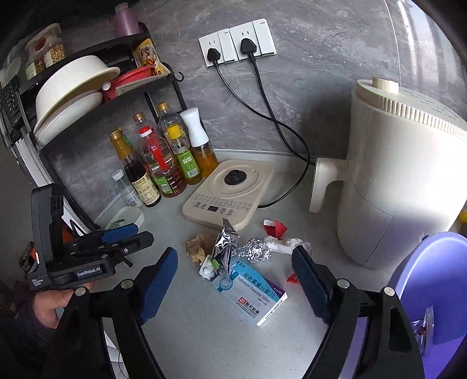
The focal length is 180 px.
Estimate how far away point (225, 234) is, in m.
0.280
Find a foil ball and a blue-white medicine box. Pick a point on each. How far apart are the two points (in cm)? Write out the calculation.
Foil ball: at (257, 249), depth: about 27.4 cm
Blue-white medicine box: at (252, 291), depth: about 24.0 cm
Offset in the image plane: about 5.8 cm
Depth offset = 27.4 - 24.0 = 3.4 cm
Total distance = sqrt(offset in the image plane^2 + depth offset^2) = sqrt(5.8^2 + 3.4^2) = 6.7 cm
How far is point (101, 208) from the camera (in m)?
0.455
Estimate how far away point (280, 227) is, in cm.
31.4
